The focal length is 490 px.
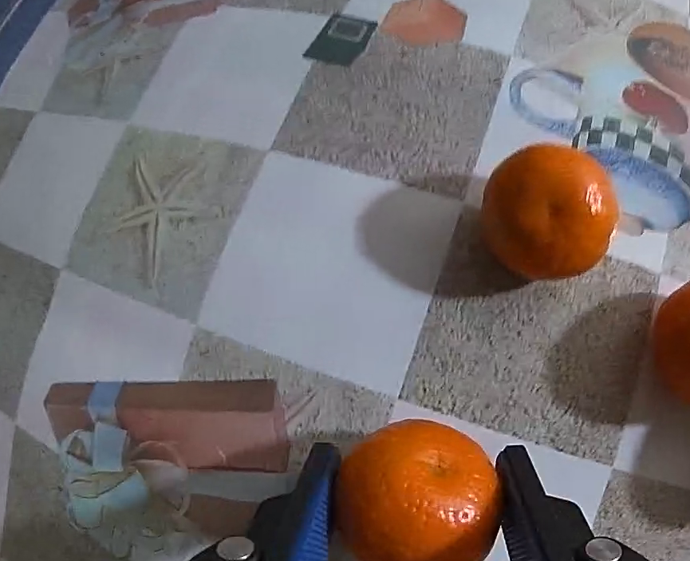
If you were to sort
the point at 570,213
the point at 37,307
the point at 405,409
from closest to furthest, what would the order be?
the point at 570,213, the point at 405,409, the point at 37,307

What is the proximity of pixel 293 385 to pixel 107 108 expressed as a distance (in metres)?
0.139

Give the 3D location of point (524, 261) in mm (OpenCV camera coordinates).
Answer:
(44, -5, 116)

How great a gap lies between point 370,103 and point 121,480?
14.8cm

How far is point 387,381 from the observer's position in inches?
5.28

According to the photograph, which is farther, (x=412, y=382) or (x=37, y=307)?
(x=37, y=307)

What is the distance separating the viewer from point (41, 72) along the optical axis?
19.7cm

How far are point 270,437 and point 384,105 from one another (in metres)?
0.110

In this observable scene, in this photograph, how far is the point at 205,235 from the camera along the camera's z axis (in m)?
0.155

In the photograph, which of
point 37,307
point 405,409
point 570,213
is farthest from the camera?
point 37,307

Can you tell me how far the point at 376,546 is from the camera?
0.093 m

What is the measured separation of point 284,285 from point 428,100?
0.076 m

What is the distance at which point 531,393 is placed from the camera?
0.126 meters

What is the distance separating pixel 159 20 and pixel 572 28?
171 mm

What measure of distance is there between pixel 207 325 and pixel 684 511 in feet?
0.517

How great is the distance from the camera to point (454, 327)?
13.5 cm

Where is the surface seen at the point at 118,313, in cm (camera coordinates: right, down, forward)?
(-7.7, 0.9, 15.4)

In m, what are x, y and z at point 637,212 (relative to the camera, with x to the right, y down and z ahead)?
(0.091, -0.023, 0.133)

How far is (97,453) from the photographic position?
14.3 cm

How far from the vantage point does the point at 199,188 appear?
0.525 feet

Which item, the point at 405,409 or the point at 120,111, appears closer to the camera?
the point at 405,409

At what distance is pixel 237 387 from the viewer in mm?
141

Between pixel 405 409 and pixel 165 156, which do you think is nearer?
pixel 405 409
